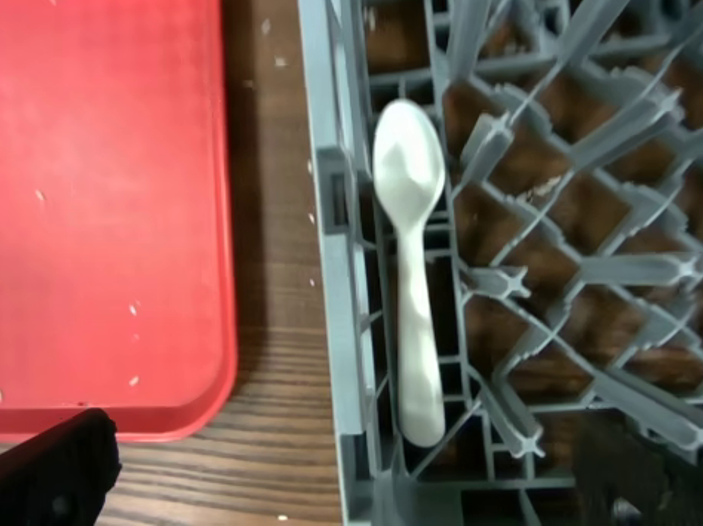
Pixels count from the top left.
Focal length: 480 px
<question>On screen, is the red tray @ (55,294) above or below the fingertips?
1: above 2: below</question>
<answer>1: above</answer>
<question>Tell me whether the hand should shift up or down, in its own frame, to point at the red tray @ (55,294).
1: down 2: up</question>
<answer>1: down</answer>
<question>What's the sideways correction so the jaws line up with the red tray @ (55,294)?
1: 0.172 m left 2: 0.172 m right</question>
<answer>1: 0.172 m left</answer>
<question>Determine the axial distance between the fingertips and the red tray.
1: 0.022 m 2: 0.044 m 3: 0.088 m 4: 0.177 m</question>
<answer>4: 0.177 m</answer>
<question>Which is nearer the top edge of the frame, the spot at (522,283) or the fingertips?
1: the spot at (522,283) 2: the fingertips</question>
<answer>1: the spot at (522,283)</answer>
